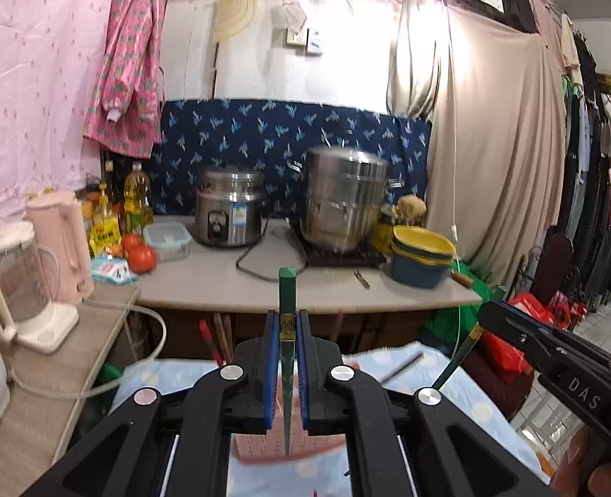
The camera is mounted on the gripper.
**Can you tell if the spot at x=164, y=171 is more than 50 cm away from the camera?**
Yes.

